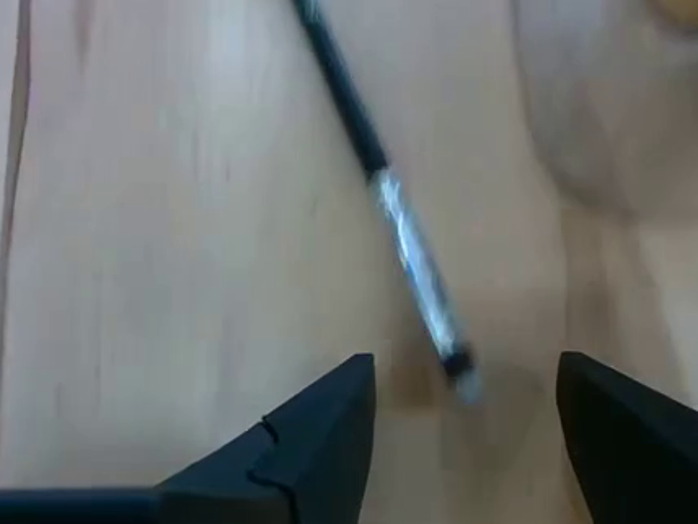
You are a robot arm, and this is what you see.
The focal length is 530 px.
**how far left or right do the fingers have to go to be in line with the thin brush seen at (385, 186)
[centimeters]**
2.0 to the left

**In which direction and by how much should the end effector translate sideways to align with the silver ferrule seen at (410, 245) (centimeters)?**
1.5 to the left

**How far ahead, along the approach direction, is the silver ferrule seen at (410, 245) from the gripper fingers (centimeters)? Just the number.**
1.9

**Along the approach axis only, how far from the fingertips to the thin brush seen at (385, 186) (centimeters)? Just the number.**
2.6

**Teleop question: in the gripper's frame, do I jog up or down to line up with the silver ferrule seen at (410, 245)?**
up

